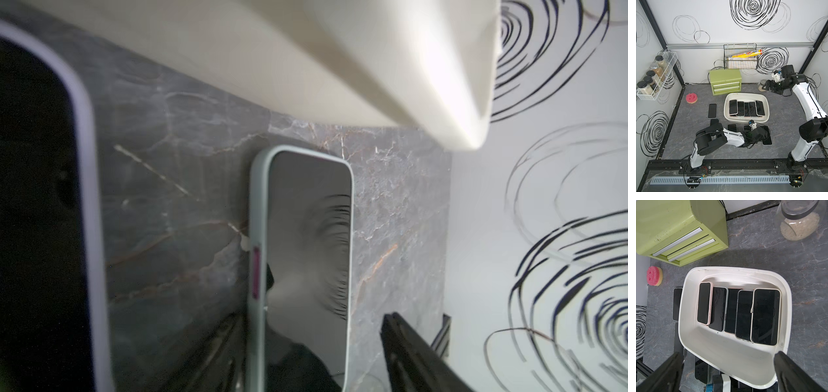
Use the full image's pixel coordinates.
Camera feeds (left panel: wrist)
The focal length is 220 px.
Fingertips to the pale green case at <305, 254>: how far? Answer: 30 millimetres
